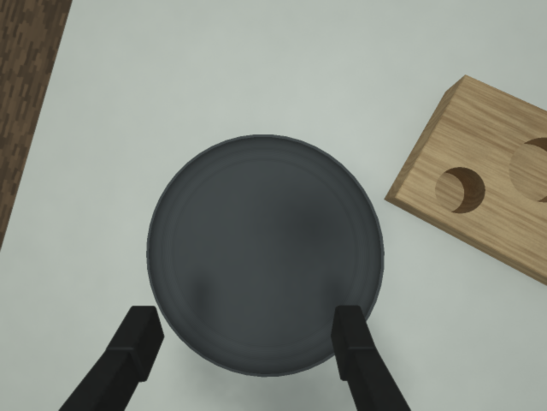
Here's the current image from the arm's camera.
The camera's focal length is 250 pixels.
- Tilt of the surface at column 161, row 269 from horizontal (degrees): 29 degrees
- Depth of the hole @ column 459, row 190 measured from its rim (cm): 1.7 cm
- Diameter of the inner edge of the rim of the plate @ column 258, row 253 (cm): 14.1 cm
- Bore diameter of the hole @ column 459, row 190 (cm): 2.4 cm
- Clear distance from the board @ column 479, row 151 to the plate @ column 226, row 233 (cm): 1.0 cm
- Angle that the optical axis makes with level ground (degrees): 83 degrees
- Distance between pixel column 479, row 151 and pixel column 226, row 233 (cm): 14.8 cm
